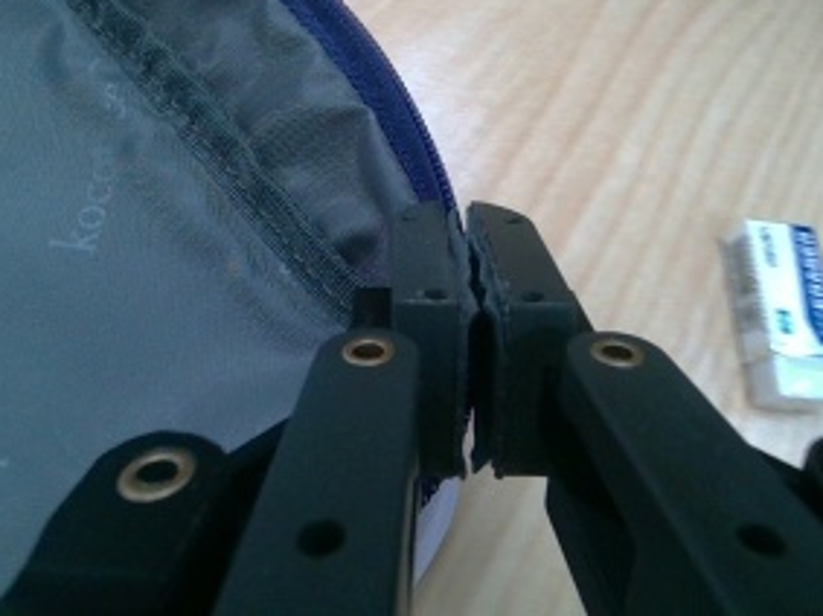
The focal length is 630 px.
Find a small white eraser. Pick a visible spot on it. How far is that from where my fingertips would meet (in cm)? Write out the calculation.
Where the fingertips would meet: at (472, 278), depth ≈ 11.2 cm
Small white eraser: at (795, 361), depth ≈ 13.7 cm
Forward = object depth − fingertip depth = 13.7 − 11.2 = 2.5 cm
Right of the fingertips ≈ 7.3 cm
Down from the fingertips ≈ 1.9 cm
Total distance = √(forward² + right² + down²) = √(2.5² + 7.3² + 1.9²) = 7.9 cm
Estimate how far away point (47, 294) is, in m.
0.122
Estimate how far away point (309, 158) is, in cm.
13.8
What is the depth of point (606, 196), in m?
0.161
